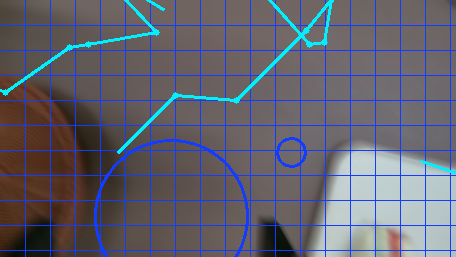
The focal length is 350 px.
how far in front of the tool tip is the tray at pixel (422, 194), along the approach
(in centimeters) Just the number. 25.3
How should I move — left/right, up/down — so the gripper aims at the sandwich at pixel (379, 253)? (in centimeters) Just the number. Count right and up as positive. (+24.1, -15.3)
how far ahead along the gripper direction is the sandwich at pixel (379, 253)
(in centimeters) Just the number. 22.2
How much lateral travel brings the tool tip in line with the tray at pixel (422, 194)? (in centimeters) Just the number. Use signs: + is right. +30.6
